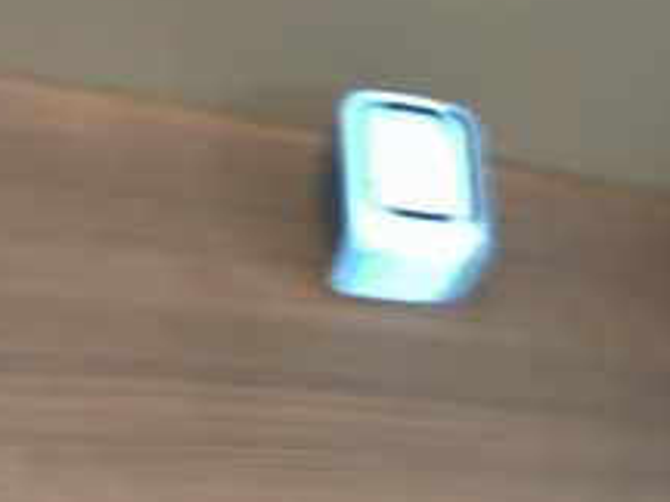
In this image, the depth of the spot at (259, 243) is roughly 27 inches.
As far as I can tell, the spot at (66, 137) is 26 inches from the camera.
Along the camera's viewing axis, the spot at (212, 302) is 25 inches out.
The depth of the spot at (541, 206) is 32 inches.
Comparing the spot at (668, 274) with the spot at (147, 469), the object at greater depth is the spot at (668, 274).
The distance from the camera to the spot at (314, 432) is 24 inches.
The estimated distance from the spot at (668, 274) to the spot at (147, 469) is 18 inches.
